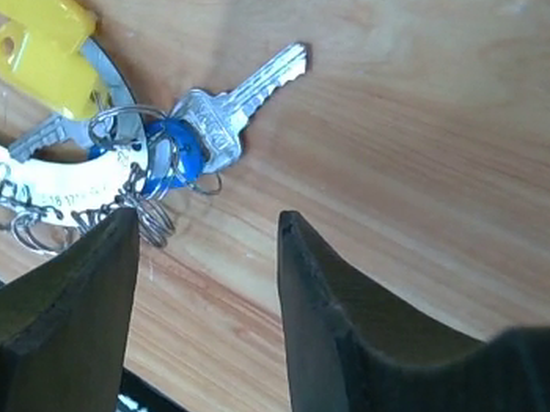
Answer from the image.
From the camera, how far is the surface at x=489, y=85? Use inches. About 5.7 inches.
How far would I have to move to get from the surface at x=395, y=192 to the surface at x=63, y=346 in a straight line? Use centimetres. 10.8 centimetres or so.
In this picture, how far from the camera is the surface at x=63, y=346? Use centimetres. 8.2 centimetres, roughly.
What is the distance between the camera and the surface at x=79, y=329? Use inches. Approximately 3.6 inches.
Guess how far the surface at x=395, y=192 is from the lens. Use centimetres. I'd estimate 16.8 centimetres.
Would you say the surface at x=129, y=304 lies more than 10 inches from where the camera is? no
